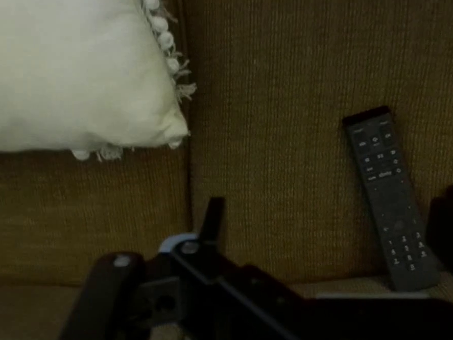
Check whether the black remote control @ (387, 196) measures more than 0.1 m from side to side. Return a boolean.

false

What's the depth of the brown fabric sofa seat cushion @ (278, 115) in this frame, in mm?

380 mm

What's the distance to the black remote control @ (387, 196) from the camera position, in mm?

359 mm

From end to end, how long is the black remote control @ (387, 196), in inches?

7.0 in

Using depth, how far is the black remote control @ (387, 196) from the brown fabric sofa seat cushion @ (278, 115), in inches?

5.2 in

